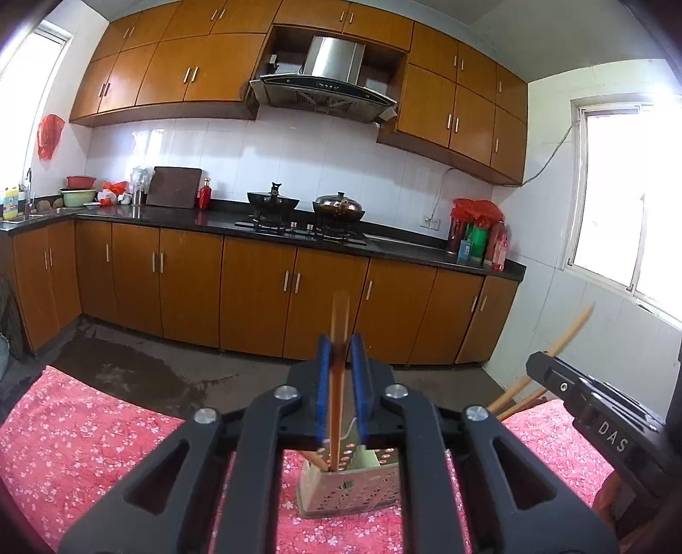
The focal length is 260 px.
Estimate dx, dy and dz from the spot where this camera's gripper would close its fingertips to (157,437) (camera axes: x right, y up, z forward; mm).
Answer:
(-256, -189, 119)

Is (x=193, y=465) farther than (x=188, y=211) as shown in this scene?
No

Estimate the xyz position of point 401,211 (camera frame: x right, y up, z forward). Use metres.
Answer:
(0.458, 0.495, 1.867)

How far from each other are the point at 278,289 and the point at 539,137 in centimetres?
213.3

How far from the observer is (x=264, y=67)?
1235 mm

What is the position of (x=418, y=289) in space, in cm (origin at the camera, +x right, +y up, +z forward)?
(44.7, -6.6, 144.1)

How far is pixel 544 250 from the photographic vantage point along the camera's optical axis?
4.451 ft

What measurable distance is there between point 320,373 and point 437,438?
0.154ft

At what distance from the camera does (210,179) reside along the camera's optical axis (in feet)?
5.213

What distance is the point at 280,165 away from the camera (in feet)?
5.407

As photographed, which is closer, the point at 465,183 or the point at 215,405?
the point at 215,405

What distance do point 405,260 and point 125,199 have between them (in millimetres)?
2005

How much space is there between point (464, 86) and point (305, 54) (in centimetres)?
116.0

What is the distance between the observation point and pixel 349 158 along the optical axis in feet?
5.593

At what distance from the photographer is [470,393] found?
146.7 cm

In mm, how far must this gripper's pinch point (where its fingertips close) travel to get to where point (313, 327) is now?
1317

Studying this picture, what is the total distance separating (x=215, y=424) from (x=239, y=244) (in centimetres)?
126.1

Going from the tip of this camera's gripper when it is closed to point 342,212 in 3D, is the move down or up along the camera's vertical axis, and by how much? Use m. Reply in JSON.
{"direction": "up", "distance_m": 0.405}

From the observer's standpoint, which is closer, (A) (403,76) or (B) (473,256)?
(A) (403,76)

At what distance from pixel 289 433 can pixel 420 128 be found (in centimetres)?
168.3

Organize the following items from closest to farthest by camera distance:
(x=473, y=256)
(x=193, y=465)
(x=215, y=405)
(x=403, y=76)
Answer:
(x=193, y=465) → (x=215, y=405) → (x=403, y=76) → (x=473, y=256)

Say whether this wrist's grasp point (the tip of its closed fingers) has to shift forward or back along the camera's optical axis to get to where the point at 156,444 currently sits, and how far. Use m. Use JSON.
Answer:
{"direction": "forward", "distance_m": 0.107}

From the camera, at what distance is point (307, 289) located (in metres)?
1.343

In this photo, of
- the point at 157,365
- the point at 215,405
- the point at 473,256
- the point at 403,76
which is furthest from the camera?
the point at 473,256

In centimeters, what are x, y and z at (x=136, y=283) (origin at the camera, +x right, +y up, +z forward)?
(-116.0, -2.8, 117.2)

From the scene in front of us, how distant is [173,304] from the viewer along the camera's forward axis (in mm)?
1247

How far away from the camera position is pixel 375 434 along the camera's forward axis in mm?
66
